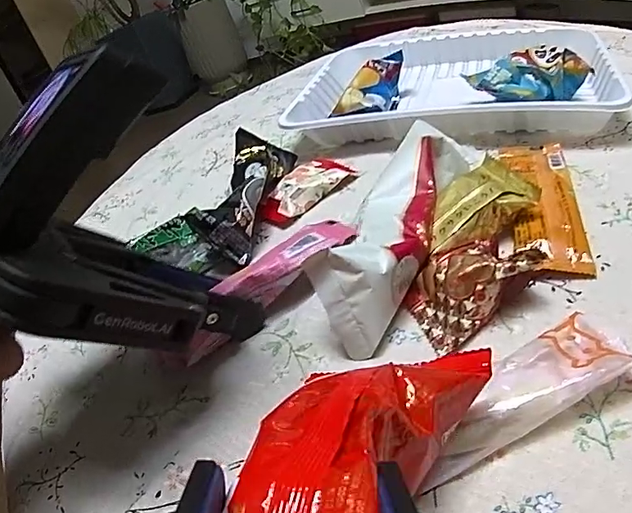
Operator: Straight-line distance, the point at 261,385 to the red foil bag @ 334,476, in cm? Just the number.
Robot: 12.5
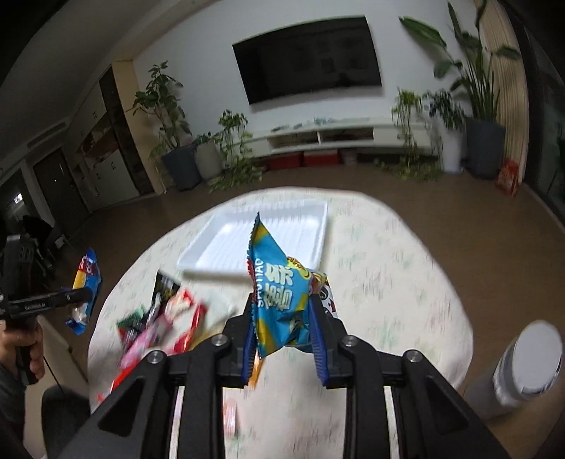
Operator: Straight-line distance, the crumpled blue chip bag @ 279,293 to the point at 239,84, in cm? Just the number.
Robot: 237.8
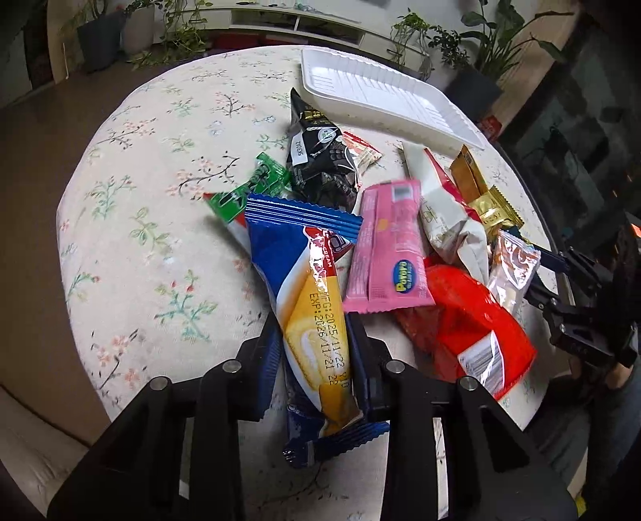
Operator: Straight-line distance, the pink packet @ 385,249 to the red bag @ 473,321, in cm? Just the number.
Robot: 8.0
